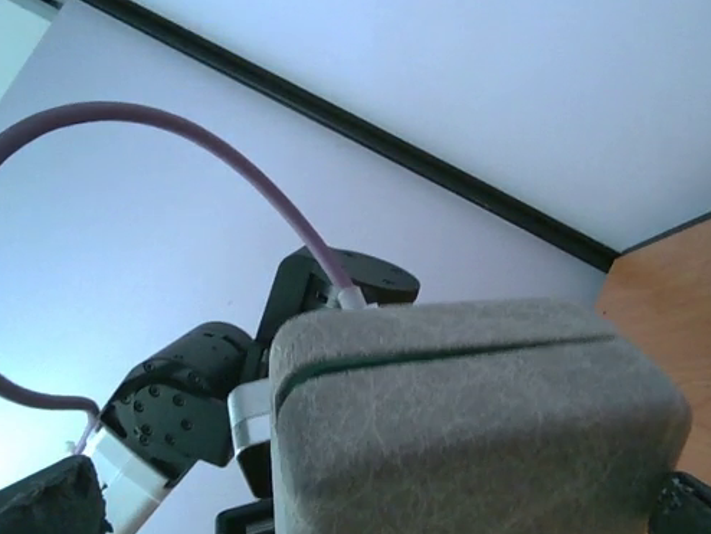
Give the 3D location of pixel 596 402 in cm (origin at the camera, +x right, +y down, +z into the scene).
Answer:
(3.4, 1.9, 7.8)

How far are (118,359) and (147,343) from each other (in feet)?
0.15

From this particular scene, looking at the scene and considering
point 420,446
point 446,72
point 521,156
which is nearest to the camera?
point 420,446

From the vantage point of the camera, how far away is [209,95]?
34.22 inches

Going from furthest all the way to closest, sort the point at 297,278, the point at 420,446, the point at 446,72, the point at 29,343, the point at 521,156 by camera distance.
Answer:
the point at 29,343 > the point at 521,156 > the point at 446,72 > the point at 297,278 > the point at 420,446

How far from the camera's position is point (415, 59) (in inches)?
24.90

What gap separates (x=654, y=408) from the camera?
0.08 metres

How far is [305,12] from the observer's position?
0.66 meters

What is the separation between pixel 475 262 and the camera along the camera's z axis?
32.81 inches

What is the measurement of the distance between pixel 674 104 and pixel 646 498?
490 mm

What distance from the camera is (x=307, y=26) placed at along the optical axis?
27.08 inches

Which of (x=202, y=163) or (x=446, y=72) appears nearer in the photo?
(x=446, y=72)

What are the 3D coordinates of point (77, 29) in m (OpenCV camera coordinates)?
(-0.422, -0.359, 0.877)

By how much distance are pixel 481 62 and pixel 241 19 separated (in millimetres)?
351

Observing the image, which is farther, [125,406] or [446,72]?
[446,72]

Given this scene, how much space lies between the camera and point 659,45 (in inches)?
17.08

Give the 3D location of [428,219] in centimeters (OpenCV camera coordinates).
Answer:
(10.9, -7.0, 84.6)

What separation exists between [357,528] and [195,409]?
218 millimetres

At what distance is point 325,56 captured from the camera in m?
0.73

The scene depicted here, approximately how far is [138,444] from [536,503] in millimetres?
257

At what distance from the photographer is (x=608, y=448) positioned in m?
0.08

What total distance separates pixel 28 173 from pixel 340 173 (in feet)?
1.47

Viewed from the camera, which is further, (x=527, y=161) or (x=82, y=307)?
(x=82, y=307)
